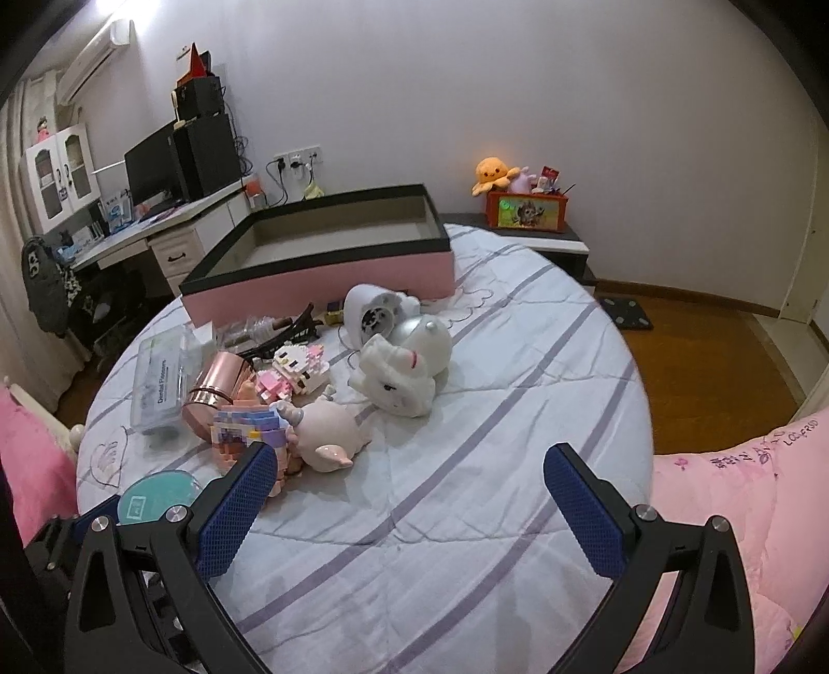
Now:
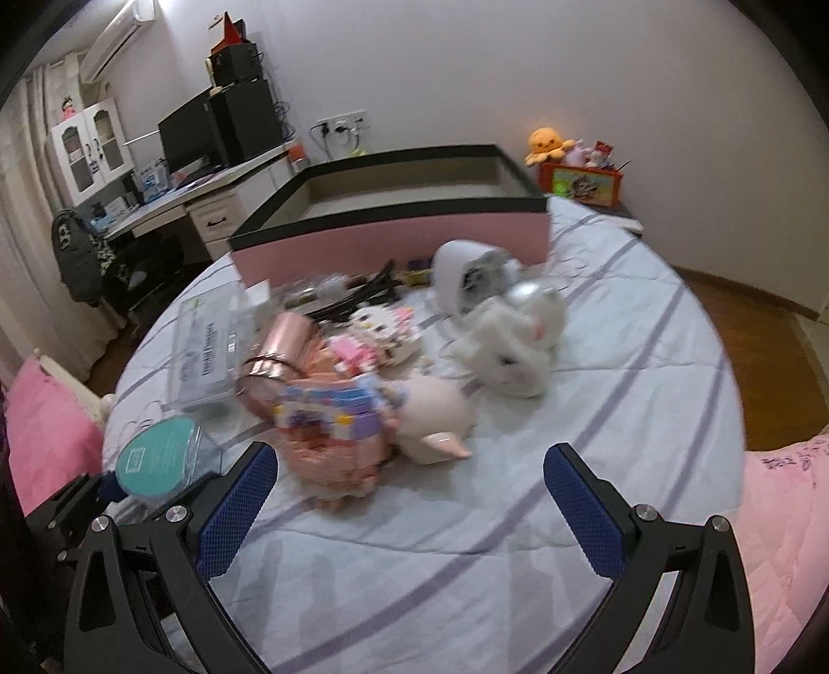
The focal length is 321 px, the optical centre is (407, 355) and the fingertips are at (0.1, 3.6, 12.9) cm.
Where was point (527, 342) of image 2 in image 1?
[404, 371]
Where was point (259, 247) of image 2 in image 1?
[205, 293]
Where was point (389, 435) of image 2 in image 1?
[292, 448]
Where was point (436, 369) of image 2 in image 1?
[339, 396]
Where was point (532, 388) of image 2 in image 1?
[414, 409]
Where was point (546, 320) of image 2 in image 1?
[427, 351]
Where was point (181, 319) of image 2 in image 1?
[140, 356]
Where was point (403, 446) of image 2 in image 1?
[303, 456]
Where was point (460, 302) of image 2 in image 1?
[362, 338]
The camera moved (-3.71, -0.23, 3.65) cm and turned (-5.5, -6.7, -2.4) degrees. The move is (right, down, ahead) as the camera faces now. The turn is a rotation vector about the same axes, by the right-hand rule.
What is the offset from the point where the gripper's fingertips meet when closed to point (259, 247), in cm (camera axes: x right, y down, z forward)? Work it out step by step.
Match in image 1: (205, 293)
Lens distortion: significant, but it mostly cancels in the depth
Without the rotation = (205, 293) rotated by (5.5, 6.7, 2.4) degrees = (253, 258)
Parallax in y = 258 − 247 = 11 px
Pixels from centre = 258 − 355 = -97 px
Depth = (focal length × move down − pixels from centre × move ahead) / parallax = (321 × (-0.23) − (-97) × 3.65) / 11 = (-73.83 − (-354.05)) / 11 = 280.22 / 11 = 25.5 cm
Right of the camera ≈ -13.3 cm
Down from the camera ≈ -9.7 cm
Offset = (right, down, depth) − fingertips = (-13.3, -9.7, 25.5) − (0.1, 3.6, 12.9) = (-13.4, -13.3, 12.6) cm
Between the fingers? no
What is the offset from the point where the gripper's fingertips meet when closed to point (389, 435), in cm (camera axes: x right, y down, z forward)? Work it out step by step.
Match in image 1: (292, 448)
Lens distortion: too large to triangulate
Depth by eye ≈ 13.5 cm
Right of the camera = (x − centre x) × depth / focal length = (389 − 407) × 13.5 / 321 = -0.8 cm
Down from the camera = (y − centre y) × depth / focal length = (435 − 355) × 13.5 / 321 = 3.4 cm
Offset = (right, down, depth) − fingertips = (-0.8, 3.4, 13.5) − (0.1, 3.6, 12.9) = (-0.9, -0.2, 0.6) cm
Between the fingers? maybe
